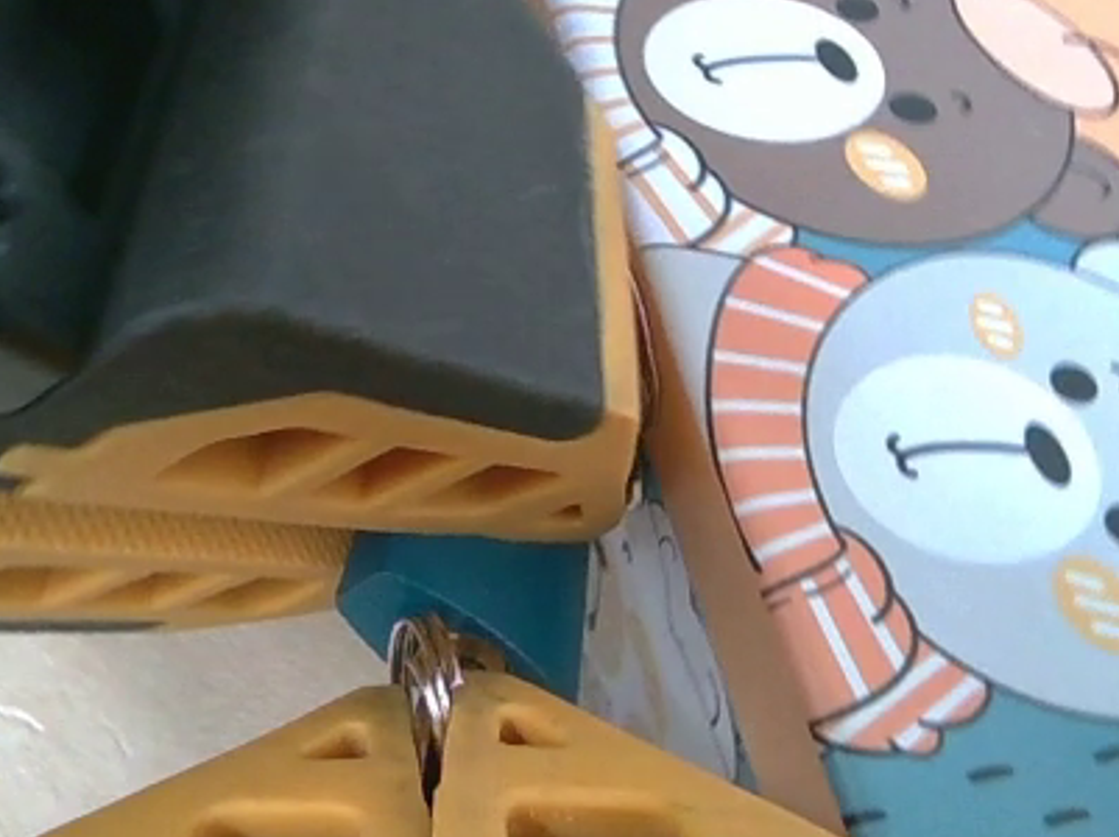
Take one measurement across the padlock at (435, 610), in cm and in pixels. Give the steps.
Real span ~ 2.3 cm
Opposite edges: (340, 603), (582, 621)
Apparent span = sqrt((582 - 340)**2 + (621 - 603)**2) = 243 px
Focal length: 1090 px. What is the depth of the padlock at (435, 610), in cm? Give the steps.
Depth = focal length * real span / apparent span = 1090 * 2.3 / 243 = 10.3 cm
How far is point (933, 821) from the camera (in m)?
0.079
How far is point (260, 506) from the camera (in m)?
0.075
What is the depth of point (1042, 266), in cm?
10.5
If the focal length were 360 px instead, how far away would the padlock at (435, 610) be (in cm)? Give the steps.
Depth = focal length * real span / apparent span = 360 * 2.3 / 243 = 3.4 cm
